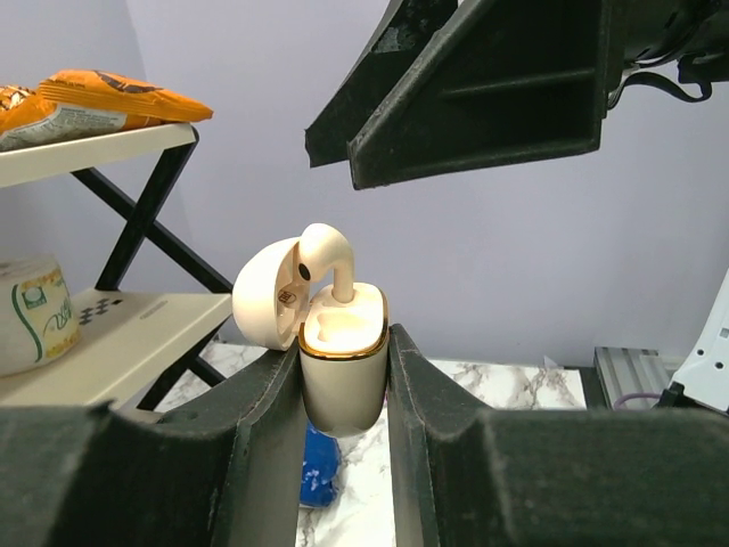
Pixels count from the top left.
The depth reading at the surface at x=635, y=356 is seventy-one centimetres.
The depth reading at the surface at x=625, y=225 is sixty-five centimetres.
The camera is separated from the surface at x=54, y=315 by forty-five centimetres.
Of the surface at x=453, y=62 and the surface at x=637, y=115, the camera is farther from the surface at x=637, y=115.
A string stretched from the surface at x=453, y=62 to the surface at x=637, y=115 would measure fifty-nine centimetres.
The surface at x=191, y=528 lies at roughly six centimetres from the camera.
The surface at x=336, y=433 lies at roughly twelve centimetres from the camera.
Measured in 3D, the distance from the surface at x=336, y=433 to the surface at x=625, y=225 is sixty-seven centimetres.
